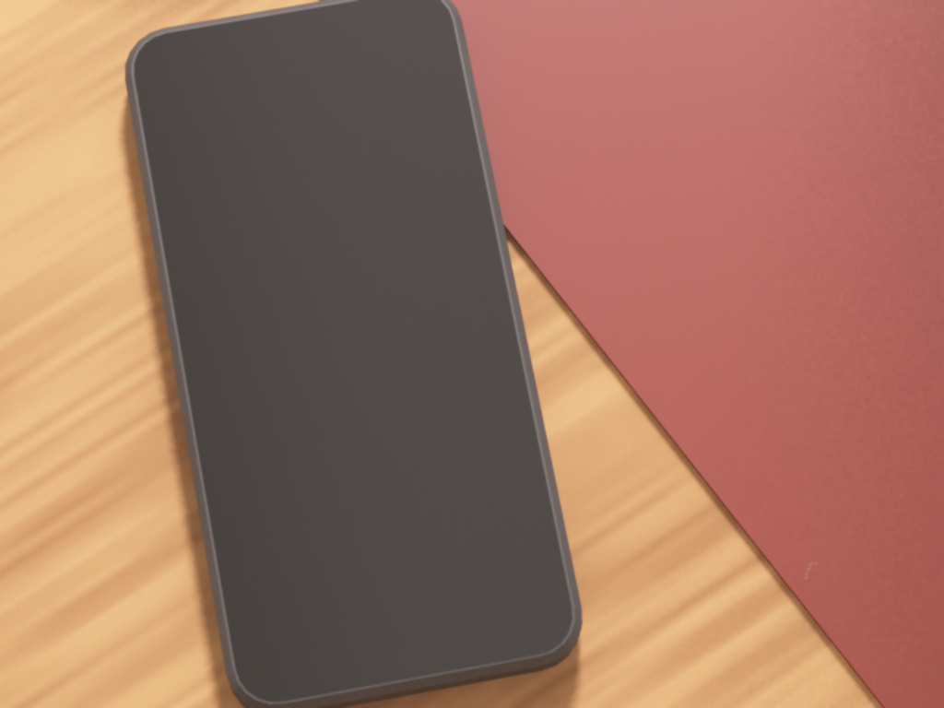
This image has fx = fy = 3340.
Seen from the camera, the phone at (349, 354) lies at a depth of 65 centimeters.
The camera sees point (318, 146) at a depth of 67 centimeters.
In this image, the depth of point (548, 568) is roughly 64 centimeters.
